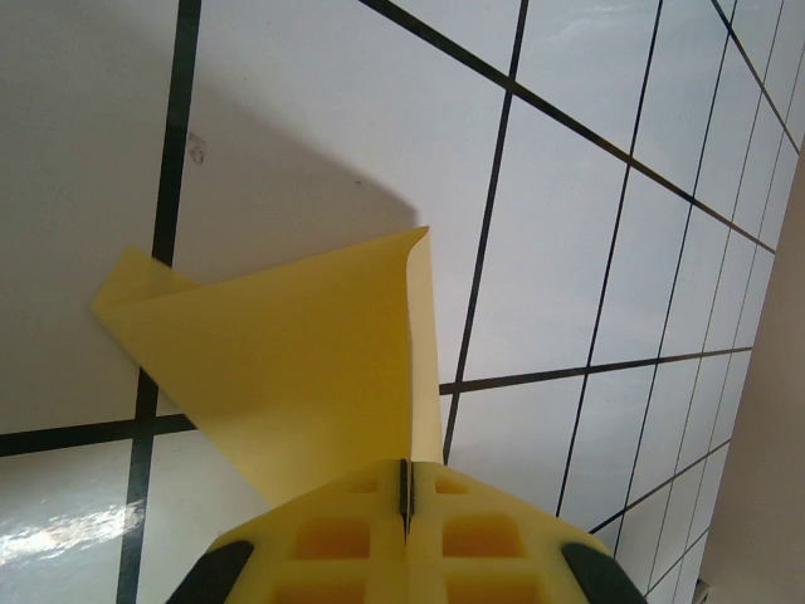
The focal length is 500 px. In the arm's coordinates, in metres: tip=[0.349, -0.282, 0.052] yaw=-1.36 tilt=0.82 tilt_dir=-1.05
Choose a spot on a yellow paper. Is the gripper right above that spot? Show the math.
Yellow paper: pixel (299, 364)
Where the gripper would land: (304, 427)
Error right in the picture ≈ -0.001 m
Error up in the picture ≈ 0.016 m
Picture right, in the arm's axes = (cos(yaw), sin(yaw)) = (cos(-1.36), sin(-1.36)) = (0.209, -0.978)
Picture up, in the arm's axes = (-sin(yaw), cos(yaw)) = (0.978, 0.209)
Move = error right · picture right + error up · picture up = -0.001 · (0.209, -0.978) + 0.016 · (0.978, 0.209) = (0.015, 0.004) m
New position = tip + move = (0.349, -0.282) + (0.015, 0.004) = (0.364, -0.278) m
Length of the move = √(0.015² + 0.004²) = 0.016 m
Lined up (within 0.02 m)? 0.016 < 0.02, so yes
